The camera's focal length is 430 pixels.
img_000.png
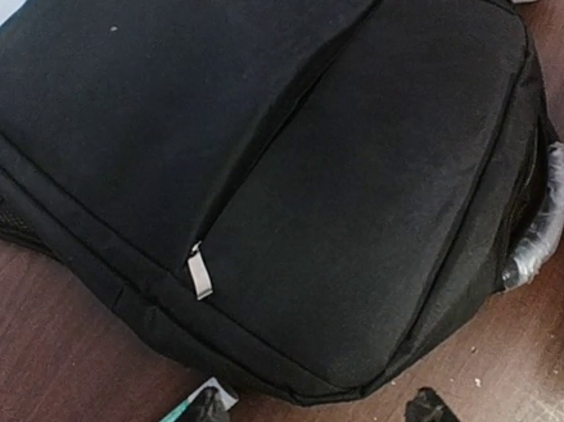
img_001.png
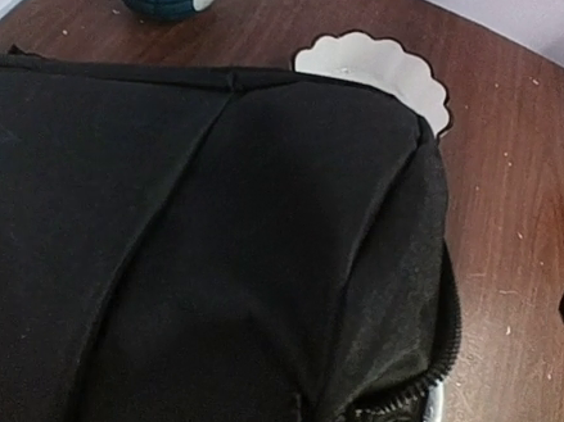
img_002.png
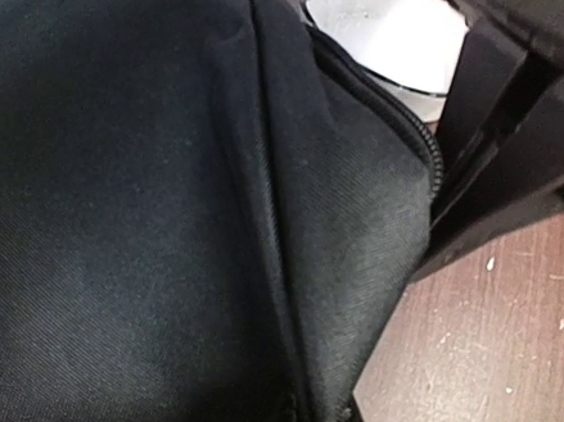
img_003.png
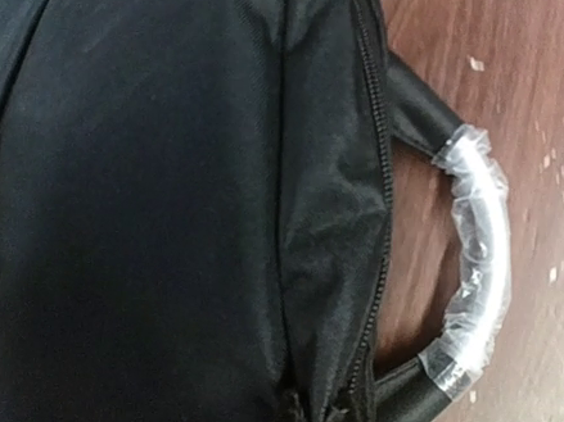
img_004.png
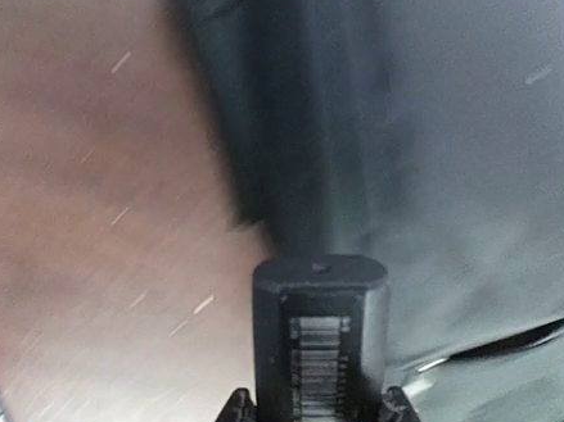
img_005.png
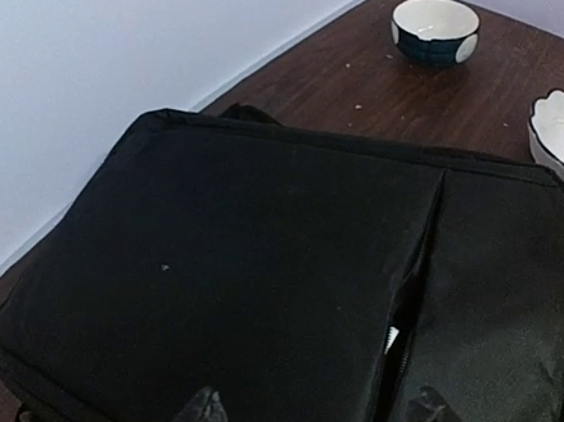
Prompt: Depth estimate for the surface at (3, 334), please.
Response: 27.2 centimeters.

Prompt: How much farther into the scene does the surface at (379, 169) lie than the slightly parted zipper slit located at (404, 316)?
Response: 7.6 centimeters.

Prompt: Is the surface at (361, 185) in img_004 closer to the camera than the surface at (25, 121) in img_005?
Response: Yes.

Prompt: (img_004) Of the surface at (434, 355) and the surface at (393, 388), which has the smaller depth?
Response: The surface at (393, 388).

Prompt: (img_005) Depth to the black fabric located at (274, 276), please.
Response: 24.5 centimeters.

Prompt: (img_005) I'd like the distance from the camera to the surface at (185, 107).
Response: 55.0 centimeters.

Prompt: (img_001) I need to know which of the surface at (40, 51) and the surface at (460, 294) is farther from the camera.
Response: The surface at (40, 51).

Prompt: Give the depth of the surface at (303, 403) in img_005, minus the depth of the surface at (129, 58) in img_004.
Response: -3.8 centimeters.

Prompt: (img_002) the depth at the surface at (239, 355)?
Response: 10.1 centimeters.

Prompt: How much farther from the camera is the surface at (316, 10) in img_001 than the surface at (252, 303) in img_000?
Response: 25.6 centimeters.

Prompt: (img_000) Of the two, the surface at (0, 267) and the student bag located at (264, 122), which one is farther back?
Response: The surface at (0, 267).

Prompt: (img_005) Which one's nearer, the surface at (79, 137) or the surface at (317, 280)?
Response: The surface at (317, 280).

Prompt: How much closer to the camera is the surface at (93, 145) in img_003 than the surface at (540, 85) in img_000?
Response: 5.2 centimeters.

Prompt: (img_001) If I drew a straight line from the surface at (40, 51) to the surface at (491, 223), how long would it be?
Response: 45.6 centimeters.

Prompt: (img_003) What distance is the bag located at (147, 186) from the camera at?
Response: 15.2 centimeters.

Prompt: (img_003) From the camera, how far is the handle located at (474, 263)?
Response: 15.4 centimeters.

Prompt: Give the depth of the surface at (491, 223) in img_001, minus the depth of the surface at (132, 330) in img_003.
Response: 20.1 centimeters.

